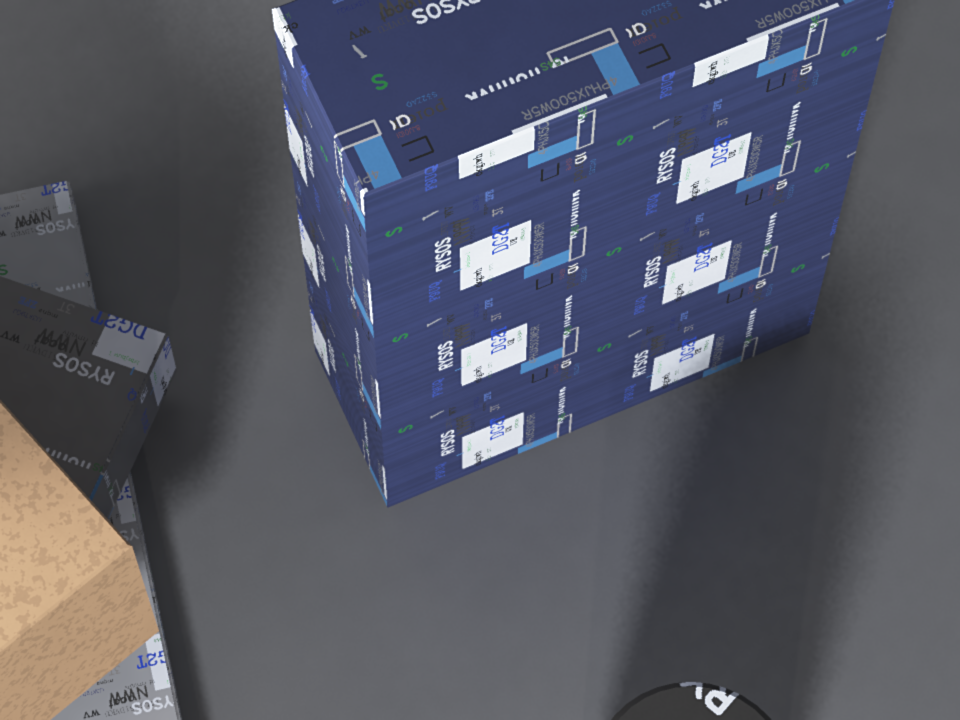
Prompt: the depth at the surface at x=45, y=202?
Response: about 0.988 m

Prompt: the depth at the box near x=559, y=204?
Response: about 0.806 m

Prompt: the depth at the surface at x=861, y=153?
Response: about 1.014 m

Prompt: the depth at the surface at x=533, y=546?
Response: about 0.953 m

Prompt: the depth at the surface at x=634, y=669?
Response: about 0.935 m

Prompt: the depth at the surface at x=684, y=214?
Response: about 0.849 m

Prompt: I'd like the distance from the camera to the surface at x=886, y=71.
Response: about 1.027 m

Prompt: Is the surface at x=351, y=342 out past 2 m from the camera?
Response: no

